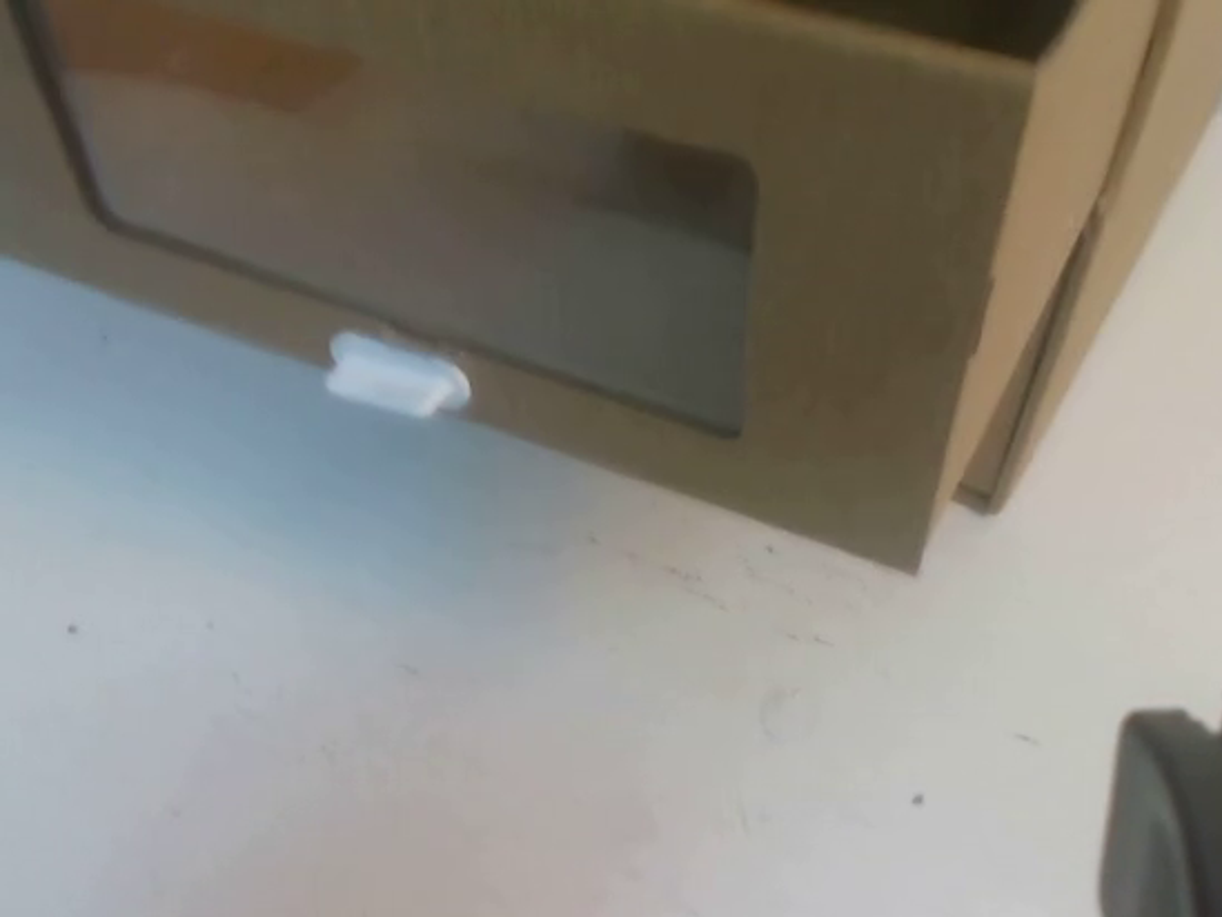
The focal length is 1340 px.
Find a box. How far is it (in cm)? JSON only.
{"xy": [735, 250], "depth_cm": 25.7}
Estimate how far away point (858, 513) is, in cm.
29.1
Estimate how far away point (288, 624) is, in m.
0.480
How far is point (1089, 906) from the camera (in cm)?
42.1
